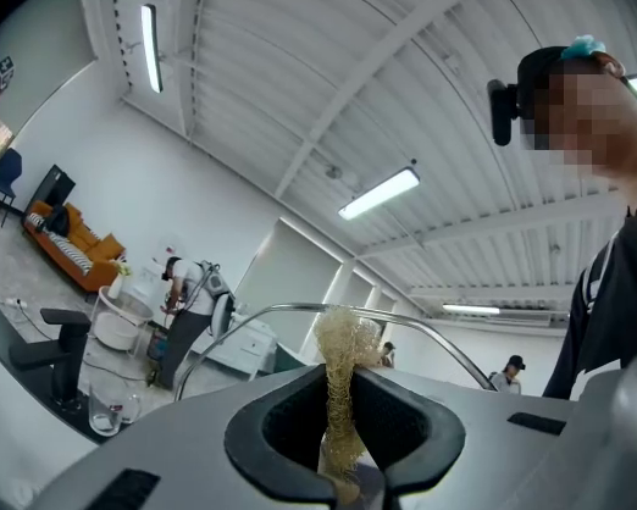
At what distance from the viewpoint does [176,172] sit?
8.269 ft

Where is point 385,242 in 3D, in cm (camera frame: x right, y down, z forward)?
(116.1, -23.8, 312.4)

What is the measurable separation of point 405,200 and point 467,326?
3646mm

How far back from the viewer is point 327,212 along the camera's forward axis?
10.505 feet

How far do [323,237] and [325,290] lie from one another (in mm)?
1058

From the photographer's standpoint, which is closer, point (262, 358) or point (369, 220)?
point (262, 358)

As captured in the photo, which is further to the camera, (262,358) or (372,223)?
(372,223)

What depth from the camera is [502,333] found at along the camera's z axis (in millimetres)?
2742

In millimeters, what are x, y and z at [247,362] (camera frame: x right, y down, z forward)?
(-979, 1412, 2161)

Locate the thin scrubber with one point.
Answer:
[342, 367]

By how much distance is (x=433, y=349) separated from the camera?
12.706 ft

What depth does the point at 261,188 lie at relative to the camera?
9.833ft

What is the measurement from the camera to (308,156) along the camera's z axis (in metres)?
2.279

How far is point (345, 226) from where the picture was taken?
10.819ft

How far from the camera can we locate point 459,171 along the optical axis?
1443 millimetres

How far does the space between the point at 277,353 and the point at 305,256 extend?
1.743 metres

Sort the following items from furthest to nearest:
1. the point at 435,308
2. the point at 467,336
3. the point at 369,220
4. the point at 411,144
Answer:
the point at 435,308 → the point at 467,336 → the point at 369,220 → the point at 411,144

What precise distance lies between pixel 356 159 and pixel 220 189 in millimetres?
2199
